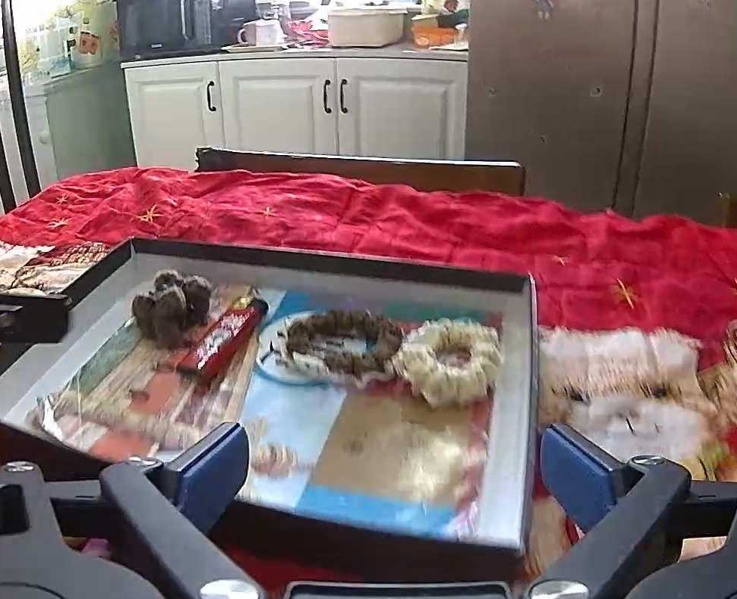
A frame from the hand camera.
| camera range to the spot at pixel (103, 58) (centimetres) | 199.7 |
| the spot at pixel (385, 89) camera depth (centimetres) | 171.2 |
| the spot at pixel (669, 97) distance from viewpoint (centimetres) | 114.2 |
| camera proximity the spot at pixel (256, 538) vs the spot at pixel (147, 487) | spot at pixel (147, 487) |
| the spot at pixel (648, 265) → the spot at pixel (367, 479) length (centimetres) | 33.0 |
